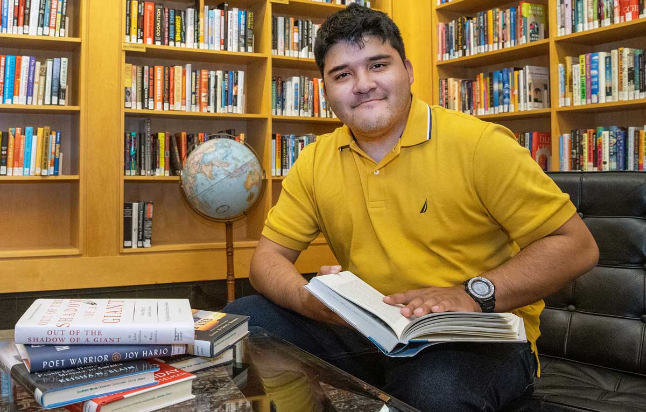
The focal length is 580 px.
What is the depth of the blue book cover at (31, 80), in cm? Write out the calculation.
Opposite edges: (32, 56), (28, 104)
True size ≈ 26.8 cm
Size in the image = √((32 − 28)² + (104 − 56)²) = 48 px
Depth = focal length × true size ÷ size in the image = 580 × 26.8 ÷ 48 = 323.8 cm
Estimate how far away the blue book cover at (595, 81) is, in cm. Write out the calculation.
Opposite edges: (594, 53), (595, 103)
True size ≈ 27.1 cm
Size in the image = √((595 − 594)² + (103 − 53)²) = 50 px
Depth = focal length × true size ÷ size in the image = 580 × 27.1 ÷ 50 = 314.4 cm
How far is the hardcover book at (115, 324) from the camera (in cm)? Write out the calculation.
Opposite edges: (16, 322), (193, 321)
True size ≈ 30.6 cm
Size in the image = √((193 − 16)² + (322 − 321)²) = 177 px
Depth = focal length × true size ÷ size in the image = 580 × 30.6 ÷ 177 = 100.3 cm
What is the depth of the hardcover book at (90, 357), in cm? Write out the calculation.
Opposite edges: (19, 353), (185, 353)
True size ≈ 27.7 cm
Size in the image = 185 − 19 = 166 px
Depth = focal length × true size ÷ size in the image = 580 × 27.7 ÷ 166 = 96.8 cm
